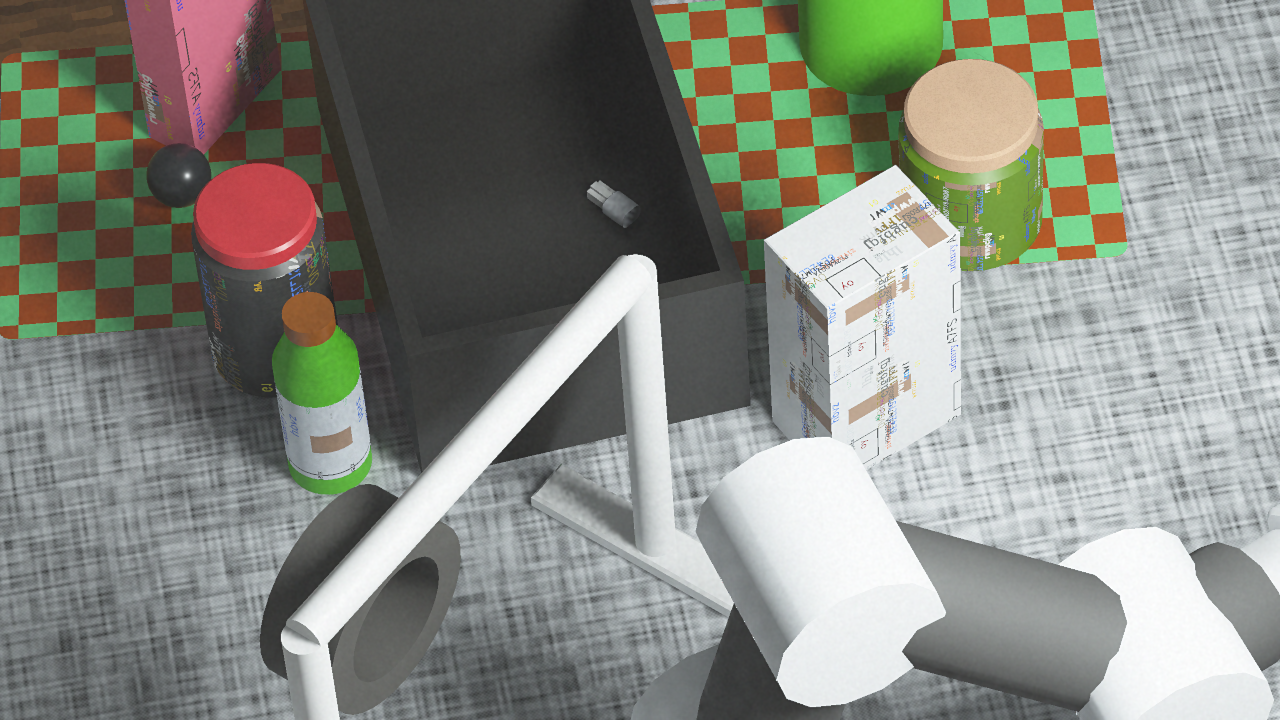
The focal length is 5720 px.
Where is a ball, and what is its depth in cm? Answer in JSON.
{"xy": [177, 174], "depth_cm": 348.7}
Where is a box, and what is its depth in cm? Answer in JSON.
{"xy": [865, 319], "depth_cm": 325.8}
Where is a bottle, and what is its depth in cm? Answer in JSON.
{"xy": [320, 398], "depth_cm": 330.5}
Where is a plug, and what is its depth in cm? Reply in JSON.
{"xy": [614, 204], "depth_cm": 348.2}
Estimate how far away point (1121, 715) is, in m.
2.997
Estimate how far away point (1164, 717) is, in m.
2.998
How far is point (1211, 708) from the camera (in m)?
3.011
